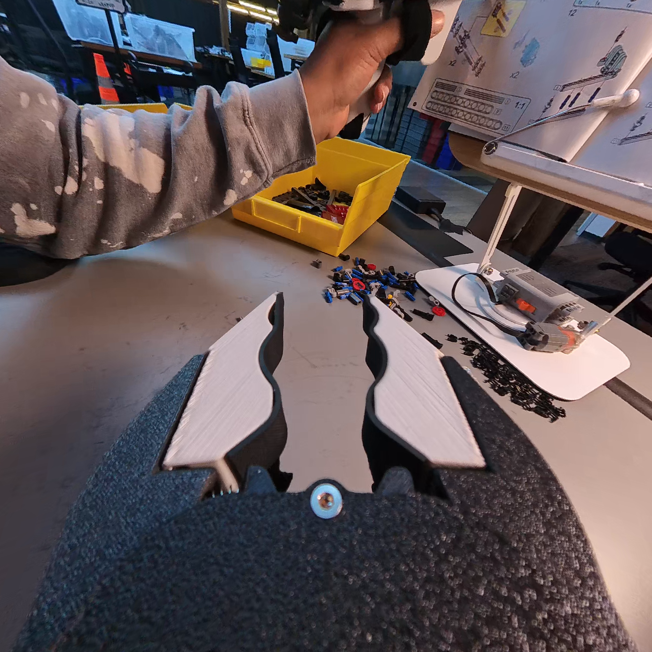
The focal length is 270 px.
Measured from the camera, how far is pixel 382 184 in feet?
1.381

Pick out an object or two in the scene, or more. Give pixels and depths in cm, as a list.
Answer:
- grey table (148,318): 25.6 cm

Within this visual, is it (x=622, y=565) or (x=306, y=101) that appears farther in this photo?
(x=306, y=101)

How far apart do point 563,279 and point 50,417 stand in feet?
9.067

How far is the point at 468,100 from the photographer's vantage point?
27.2cm

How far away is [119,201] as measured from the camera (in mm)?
240

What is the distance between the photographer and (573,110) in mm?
223

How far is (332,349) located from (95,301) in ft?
0.756

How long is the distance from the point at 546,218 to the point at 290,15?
2566 mm

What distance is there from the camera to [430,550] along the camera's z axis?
0.045 metres

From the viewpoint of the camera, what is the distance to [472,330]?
312mm

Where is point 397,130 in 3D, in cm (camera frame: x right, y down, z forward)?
(129.4, -352.2, 493.0)

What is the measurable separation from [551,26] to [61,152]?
1.344 feet

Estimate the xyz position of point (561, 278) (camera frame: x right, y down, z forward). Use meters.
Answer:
(1.773, -0.354, 2.060)

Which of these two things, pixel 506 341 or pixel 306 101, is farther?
pixel 506 341

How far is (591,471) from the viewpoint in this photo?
209 millimetres

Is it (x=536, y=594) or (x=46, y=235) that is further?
(x=46, y=235)

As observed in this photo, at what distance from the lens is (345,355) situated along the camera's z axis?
0.260 metres
